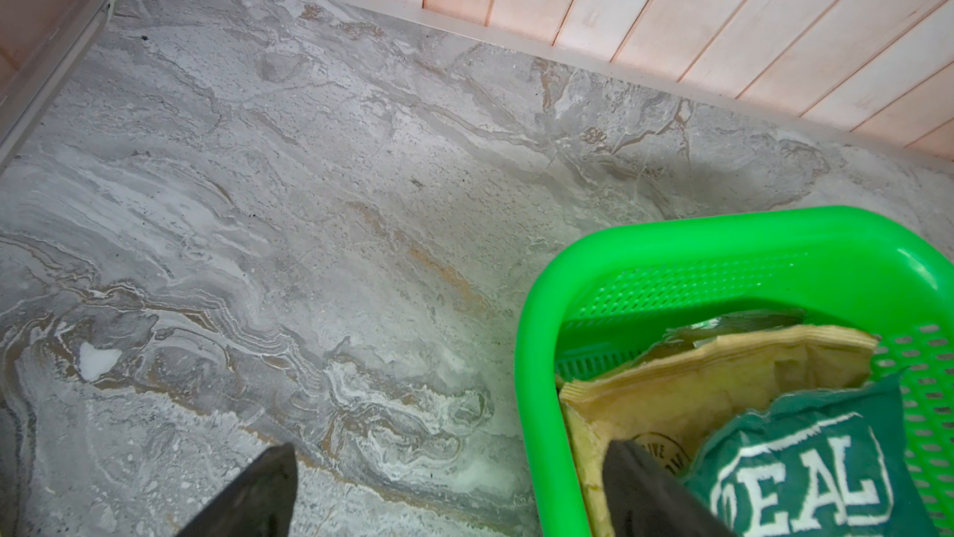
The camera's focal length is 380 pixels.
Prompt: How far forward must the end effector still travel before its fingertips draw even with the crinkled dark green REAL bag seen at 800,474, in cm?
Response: 4.9 cm

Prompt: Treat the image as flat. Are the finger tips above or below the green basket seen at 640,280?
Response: Below

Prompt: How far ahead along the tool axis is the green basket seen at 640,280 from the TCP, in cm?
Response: 10.5 cm

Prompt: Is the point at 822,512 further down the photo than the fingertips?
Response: Yes

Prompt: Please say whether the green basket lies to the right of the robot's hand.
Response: Yes

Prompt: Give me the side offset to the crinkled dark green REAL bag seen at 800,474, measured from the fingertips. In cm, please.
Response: Right: 16.6 cm

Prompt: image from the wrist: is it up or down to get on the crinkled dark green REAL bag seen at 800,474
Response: Down

